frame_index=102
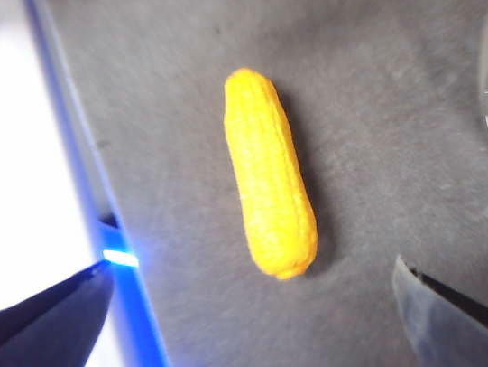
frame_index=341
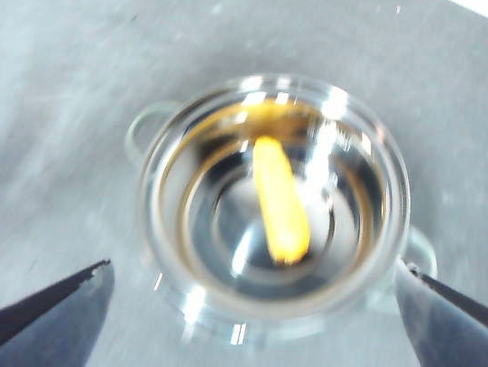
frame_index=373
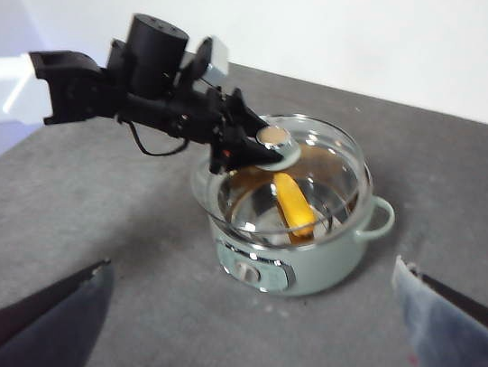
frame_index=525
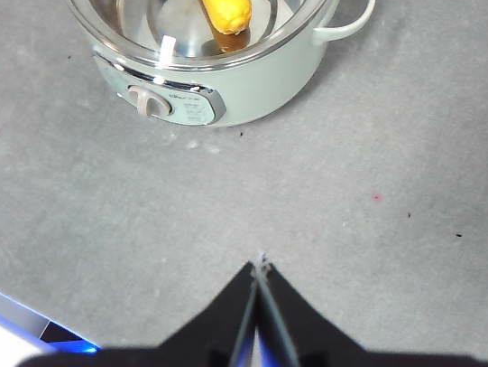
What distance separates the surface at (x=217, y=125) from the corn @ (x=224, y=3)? 10.9 centimetres
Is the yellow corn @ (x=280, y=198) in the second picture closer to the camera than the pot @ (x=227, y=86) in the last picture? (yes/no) no
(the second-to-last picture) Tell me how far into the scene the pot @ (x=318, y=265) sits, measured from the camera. 52.2 centimetres
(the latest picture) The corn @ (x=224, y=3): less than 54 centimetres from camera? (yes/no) yes
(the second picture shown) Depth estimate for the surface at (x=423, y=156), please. 49.1 centimetres
